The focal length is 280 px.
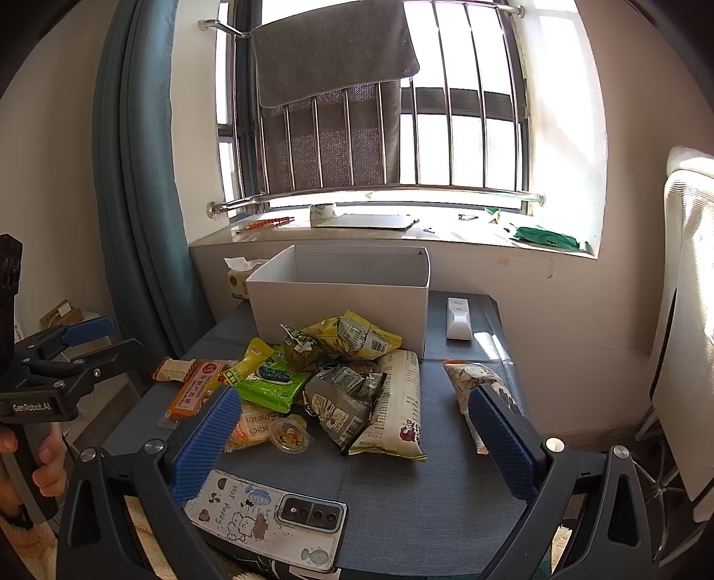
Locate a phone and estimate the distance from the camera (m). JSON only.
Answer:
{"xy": [268, 522], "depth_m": 0.188}

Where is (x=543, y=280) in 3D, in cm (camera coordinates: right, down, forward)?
(45.6, -6.6, 53.6)

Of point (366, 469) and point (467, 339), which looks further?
point (467, 339)

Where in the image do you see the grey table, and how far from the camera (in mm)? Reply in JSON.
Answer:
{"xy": [402, 513], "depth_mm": 203}

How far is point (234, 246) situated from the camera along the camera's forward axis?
2.333 ft

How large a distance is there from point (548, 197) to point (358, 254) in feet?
2.477

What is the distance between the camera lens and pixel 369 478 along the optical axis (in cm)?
24.3

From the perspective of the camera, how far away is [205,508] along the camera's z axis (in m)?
0.192

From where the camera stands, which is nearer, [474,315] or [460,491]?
[460,491]

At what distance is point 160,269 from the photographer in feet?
2.124

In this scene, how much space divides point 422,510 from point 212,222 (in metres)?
1.071

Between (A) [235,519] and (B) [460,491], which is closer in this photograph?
(A) [235,519]

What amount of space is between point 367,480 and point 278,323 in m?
0.285

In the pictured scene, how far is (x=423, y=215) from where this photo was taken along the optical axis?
2.784ft

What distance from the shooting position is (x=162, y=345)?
754 millimetres

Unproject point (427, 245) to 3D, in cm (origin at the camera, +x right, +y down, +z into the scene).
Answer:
(16.7, -14.0, 58.3)

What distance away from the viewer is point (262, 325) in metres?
0.451

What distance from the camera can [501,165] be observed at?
81.7 centimetres

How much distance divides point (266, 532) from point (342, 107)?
3.820ft
